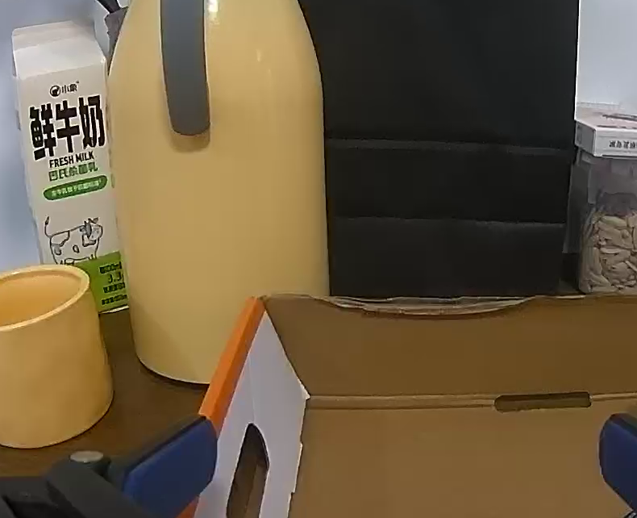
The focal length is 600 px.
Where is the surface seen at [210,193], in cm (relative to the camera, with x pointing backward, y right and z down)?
(-32.3, -5.9, -3.5)

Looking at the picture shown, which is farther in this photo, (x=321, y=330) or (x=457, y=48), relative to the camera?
(x=457, y=48)

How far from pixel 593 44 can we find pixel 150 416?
493mm

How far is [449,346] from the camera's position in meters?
0.317

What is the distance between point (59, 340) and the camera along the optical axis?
0.986 feet

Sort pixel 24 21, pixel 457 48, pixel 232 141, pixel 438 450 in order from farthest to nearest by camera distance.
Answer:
pixel 24 21, pixel 457 48, pixel 232 141, pixel 438 450

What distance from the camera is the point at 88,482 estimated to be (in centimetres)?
8.7

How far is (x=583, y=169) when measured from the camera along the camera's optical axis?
17.06 inches

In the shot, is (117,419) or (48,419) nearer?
(48,419)

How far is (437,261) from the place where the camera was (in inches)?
18.52

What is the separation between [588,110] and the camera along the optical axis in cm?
47.3

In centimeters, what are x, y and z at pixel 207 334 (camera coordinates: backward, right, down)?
(-35.0, -6.6, 4.4)

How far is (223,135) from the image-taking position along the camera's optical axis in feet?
1.028

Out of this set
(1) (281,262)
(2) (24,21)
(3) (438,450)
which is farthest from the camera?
(2) (24,21)

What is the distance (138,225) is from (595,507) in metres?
0.287

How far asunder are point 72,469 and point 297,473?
0.204 m

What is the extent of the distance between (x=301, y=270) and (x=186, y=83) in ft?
0.453

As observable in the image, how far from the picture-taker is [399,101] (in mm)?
442

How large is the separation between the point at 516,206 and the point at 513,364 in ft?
0.559

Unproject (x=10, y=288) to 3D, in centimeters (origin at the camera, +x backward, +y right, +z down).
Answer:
(-35.0, -19.9, 1.7)

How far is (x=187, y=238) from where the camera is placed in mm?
331

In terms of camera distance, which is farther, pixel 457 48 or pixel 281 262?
pixel 457 48

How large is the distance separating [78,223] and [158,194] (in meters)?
0.144
